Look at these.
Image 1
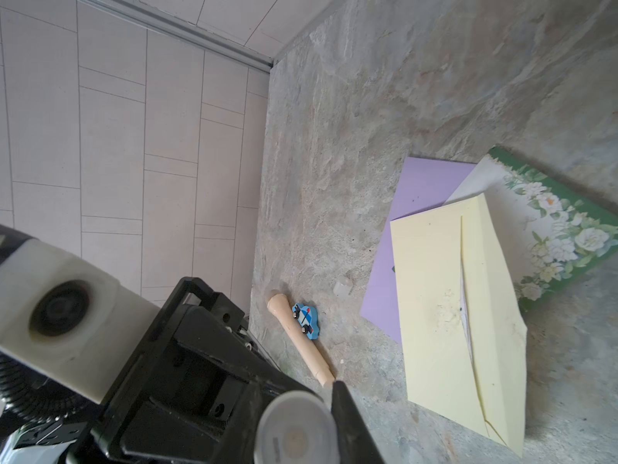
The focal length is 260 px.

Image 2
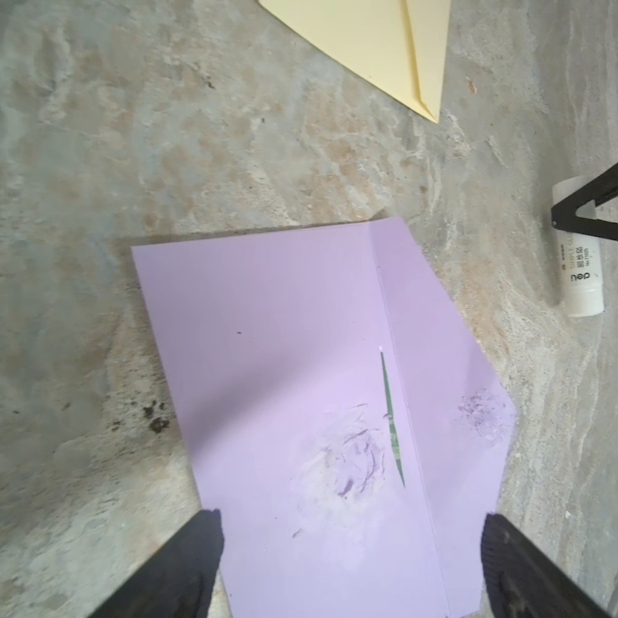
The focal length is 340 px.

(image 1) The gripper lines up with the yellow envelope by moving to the right.
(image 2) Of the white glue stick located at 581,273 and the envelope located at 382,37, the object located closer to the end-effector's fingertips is the envelope.
